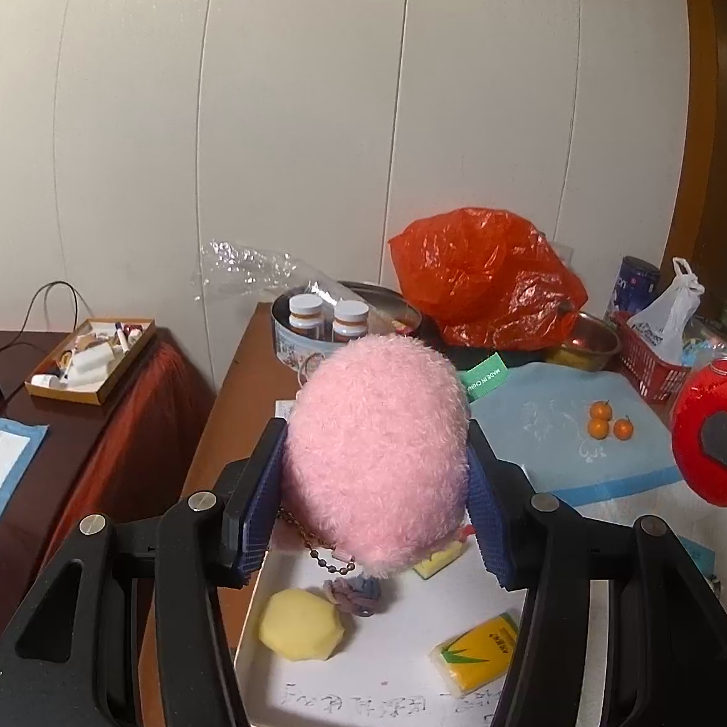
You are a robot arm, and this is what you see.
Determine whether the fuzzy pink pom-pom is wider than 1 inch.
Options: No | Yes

Yes

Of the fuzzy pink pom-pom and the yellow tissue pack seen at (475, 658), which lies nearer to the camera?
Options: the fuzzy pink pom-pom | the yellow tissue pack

the fuzzy pink pom-pom

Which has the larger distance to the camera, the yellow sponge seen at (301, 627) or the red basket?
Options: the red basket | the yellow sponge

the red basket

